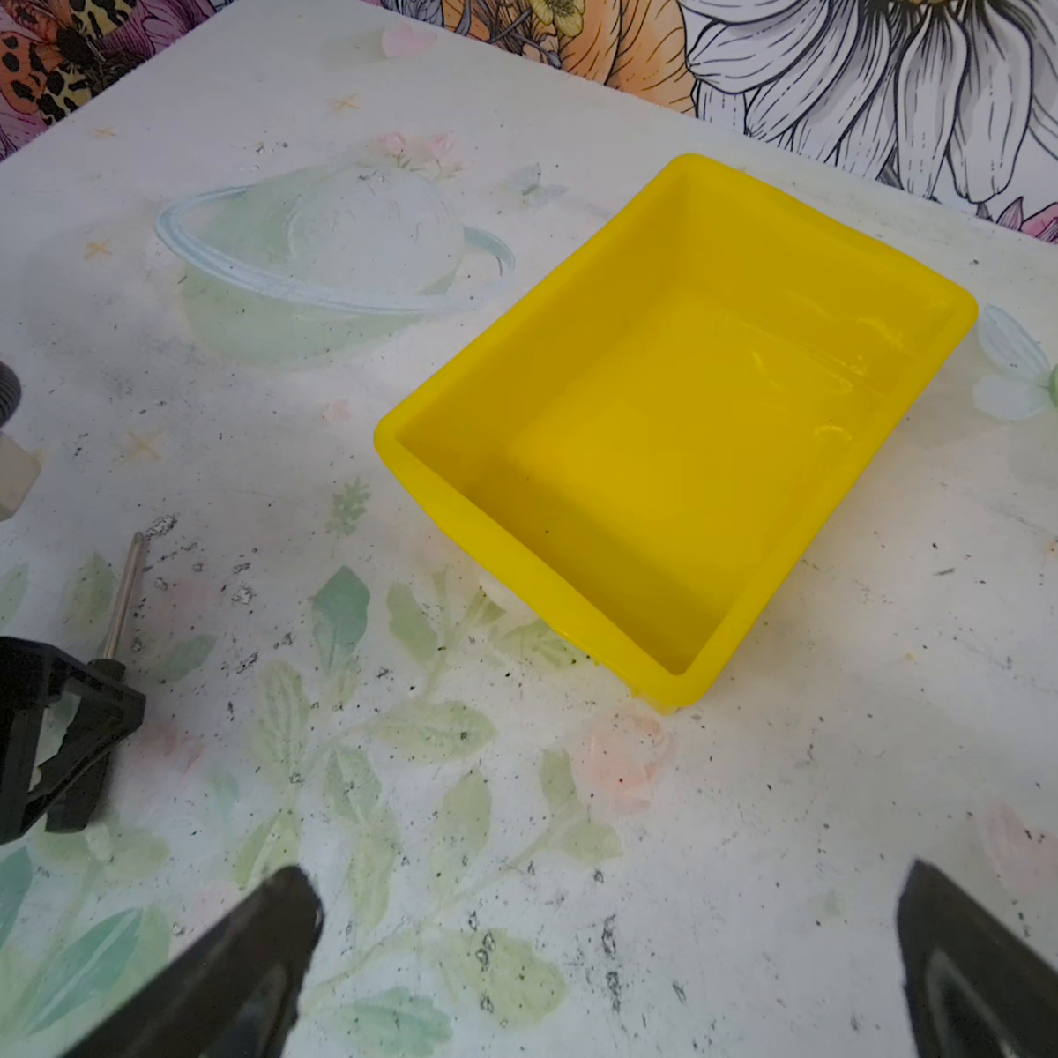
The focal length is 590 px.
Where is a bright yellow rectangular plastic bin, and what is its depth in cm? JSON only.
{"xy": [634, 450], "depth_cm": 33.2}
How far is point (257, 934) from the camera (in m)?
0.078
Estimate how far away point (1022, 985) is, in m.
0.066
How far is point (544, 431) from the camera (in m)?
0.338
